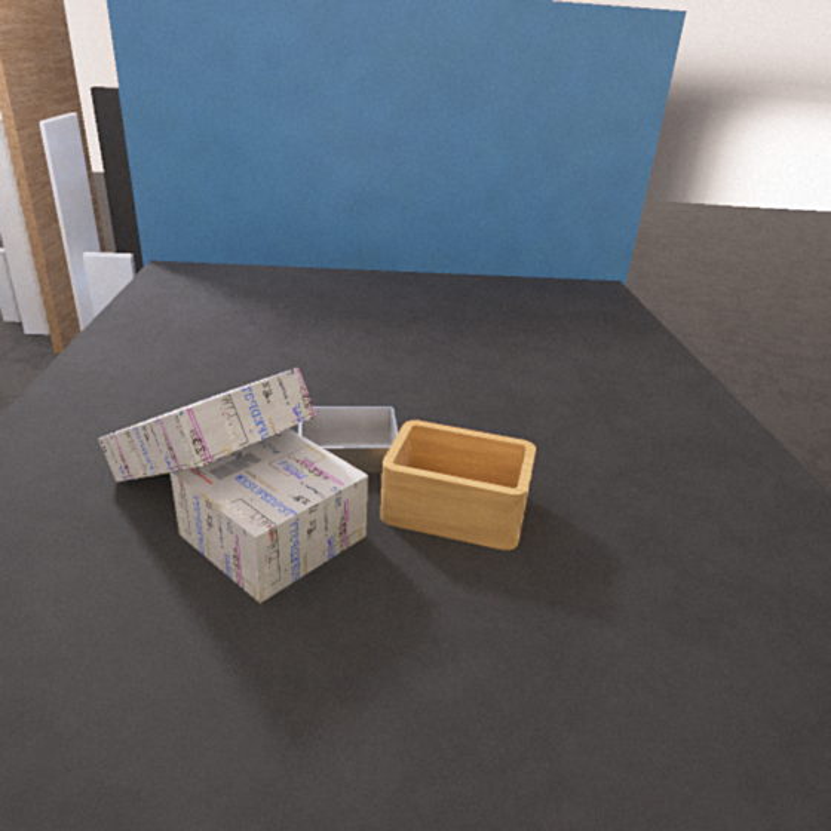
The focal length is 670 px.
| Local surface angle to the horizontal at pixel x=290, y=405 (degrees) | 59° |
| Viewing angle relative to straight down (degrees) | 60° |
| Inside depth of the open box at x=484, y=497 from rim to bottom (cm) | 4.8 cm |
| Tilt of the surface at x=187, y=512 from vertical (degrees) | 0° |
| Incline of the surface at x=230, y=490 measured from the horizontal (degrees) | 0° |
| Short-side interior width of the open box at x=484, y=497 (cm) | 6.8 cm |
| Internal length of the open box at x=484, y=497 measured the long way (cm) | 10.3 cm |
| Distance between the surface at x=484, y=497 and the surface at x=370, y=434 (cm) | 19.5 cm |
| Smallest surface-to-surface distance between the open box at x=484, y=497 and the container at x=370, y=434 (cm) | 0.7 cm |
